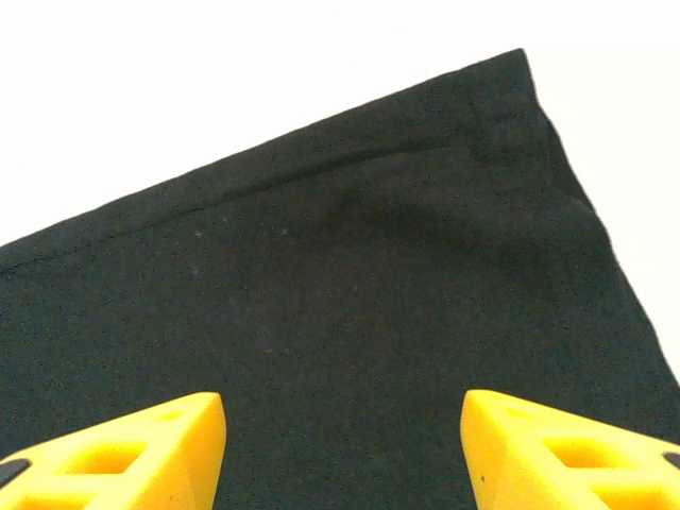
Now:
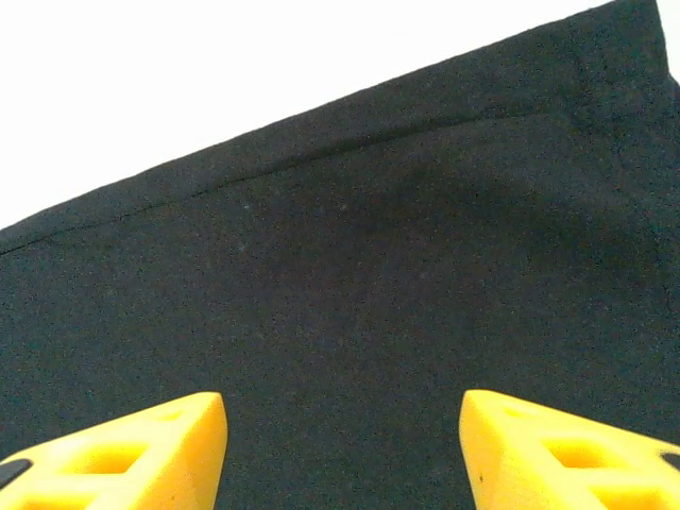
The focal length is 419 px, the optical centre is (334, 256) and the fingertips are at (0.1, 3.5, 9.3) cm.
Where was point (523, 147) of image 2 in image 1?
[431, 175]
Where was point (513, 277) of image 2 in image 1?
[429, 286]
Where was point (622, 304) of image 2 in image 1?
[518, 305]
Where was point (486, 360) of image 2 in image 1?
[414, 360]
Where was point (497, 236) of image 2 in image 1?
[413, 251]
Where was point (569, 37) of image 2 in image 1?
[464, 84]
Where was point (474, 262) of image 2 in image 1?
[396, 275]
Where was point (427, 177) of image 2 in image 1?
[354, 203]
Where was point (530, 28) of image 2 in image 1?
[433, 77]
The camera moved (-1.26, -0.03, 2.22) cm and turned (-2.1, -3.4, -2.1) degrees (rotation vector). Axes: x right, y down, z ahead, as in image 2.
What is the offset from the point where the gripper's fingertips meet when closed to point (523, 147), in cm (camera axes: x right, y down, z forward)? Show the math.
In image 1: (431, 175)
Lens distortion: small
Corrected for the turn = (431, 175) rotated by (2.1, 3.4, 2.1) degrees = (462, 162)
Disparity in x = 462 - 523 = -61 px
Pixels from centre = 462 - 334 = 128 px
Depth = (focal length * move right - pixels from centre * move ahead) / disparity = (419 * (-1.26) - 128 * 2.22) / (-61) = (-527.94 - 284.16) / (-61) = -812.1 / (-61) = 13.3 cm
Right of the camera = (x - centre x) * depth / focal length = (523 - 334) * 13.3 / 419 = 6.0 cm
Down from the camera = (y - centre y) * depth / focal length = (147 - 256) * 13.3 / 419 = -3.5 cm
Offset = (right, down, depth) - fingertips = (6.0, -3.5, 13.3) - (0.1, 3.5, 9.3) = (5.9, -7.0, 4.0) cm
Between the fingers? no
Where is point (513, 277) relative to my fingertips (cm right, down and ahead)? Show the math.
In image 1: (429, 286)
Lens distortion: small
Corrected for the turn = (429, 286) rotated by (2.1, 3.4, 2.1) degrees = (454, 275)
Disparity in x = 454 - 513 = -59 px
Pixels from centre = 454 - 334 = 120 px
Depth = (focal length * move right - pixels from centre * move ahead) / disparity = (419 * (-1.26) - 120 * 2.22) / (-59) = (-527.94 - 266.4) / (-59) = -794.34 / (-59) = 13.5 cm
Right of the camera = (x - centre x) * depth / focal length = (513 - 334) * 13.5 / 419 = 5.8 cm
Down from the camera = (y - centre y) * depth / focal length = (277 - 256) * 13.5 / 419 = 0.7 cm
Offset = (right, down, depth) - fingertips = (5.8, 0.7, 13.5) - (0.1, 3.5, 9.3) = (5.7, -2.8, 4.2) cm
Between the fingers? no
